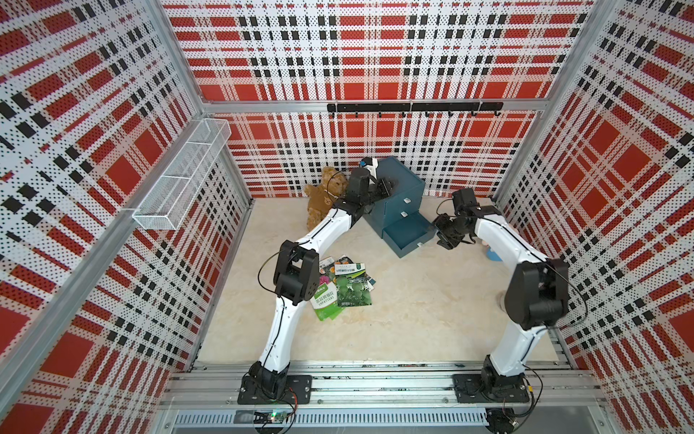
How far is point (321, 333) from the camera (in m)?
0.86
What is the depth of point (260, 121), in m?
0.99
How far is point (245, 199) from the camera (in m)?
1.24
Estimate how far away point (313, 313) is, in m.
0.89
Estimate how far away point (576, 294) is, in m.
0.83
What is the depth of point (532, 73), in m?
0.85
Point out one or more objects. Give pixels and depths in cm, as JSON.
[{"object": "black hook rail", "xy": [497, 107], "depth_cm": 90.9}]
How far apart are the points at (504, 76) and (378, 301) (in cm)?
85.4
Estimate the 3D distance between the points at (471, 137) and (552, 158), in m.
0.29
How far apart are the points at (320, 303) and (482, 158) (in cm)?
88.2
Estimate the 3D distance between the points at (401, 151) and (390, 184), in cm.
24.2
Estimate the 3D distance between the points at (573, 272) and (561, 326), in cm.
19.6
